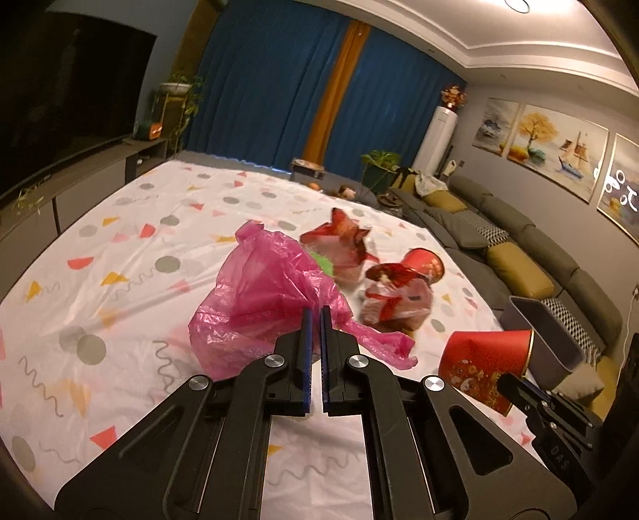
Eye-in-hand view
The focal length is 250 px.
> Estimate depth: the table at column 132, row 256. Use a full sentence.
From the lens, the table at column 132, row 256 is about 23.0 cm away.
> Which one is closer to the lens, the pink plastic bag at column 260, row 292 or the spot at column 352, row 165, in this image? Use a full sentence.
Measured from the camera, the closer of the pink plastic bag at column 260, row 292 and the spot at column 352, row 165 is the pink plastic bag at column 260, row 292.
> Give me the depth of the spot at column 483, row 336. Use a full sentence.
From where the picture was taken, the spot at column 483, row 336 is about 17.1 cm away.
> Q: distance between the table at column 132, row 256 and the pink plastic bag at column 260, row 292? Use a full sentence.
The actual distance between the table at column 132, row 256 and the pink plastic bag at column 260, row 292 is close to 21.8 cm.
